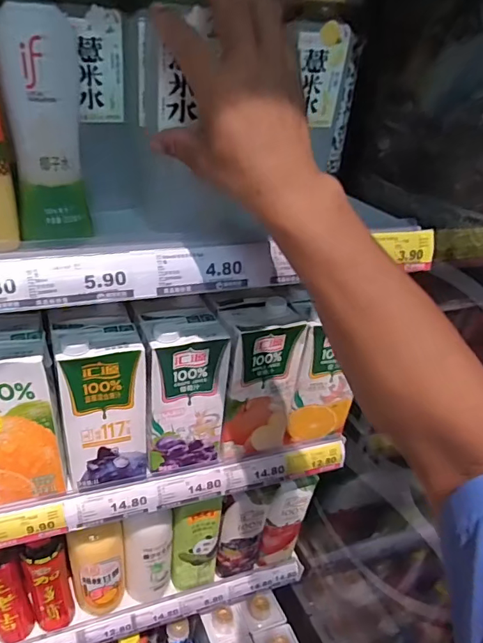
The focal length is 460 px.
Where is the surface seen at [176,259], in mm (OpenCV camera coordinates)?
(-60, -53, 419)

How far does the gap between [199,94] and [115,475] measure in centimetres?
40.1

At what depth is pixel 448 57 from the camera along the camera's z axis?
0.549 meters

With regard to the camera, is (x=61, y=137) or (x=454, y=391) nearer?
(x=454, y=391)

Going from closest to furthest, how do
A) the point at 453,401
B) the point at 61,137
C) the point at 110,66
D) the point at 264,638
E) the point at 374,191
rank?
the point at 453,401 < the point at 61,137 < the point at 110,66 < the point at 374,191 < the point at 264,638

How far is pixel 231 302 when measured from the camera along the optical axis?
0.572 m

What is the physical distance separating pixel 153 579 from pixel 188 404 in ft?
1.152

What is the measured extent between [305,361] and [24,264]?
1.116 ft

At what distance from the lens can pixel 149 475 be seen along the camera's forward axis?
544 mm

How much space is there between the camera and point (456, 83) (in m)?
0.542

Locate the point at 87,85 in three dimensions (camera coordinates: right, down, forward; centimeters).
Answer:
(-14.0, -20.7, 42.8)

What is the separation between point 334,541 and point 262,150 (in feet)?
2.219

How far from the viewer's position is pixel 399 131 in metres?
0.607

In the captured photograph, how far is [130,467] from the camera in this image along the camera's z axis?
1.708ft

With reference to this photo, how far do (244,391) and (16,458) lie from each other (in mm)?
273

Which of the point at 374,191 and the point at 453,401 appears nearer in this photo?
the point at 453,401

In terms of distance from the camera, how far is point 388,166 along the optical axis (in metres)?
0.625

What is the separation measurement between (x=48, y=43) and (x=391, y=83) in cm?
42.7

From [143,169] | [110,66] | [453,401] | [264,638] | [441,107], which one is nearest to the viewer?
[453,401]

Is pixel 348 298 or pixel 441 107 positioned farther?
pixel 441 107

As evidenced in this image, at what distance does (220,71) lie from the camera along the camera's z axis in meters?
0.339

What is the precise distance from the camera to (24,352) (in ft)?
1.407

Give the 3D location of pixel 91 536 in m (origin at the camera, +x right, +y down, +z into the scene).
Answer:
(-0.215, 0.309, 0.594)
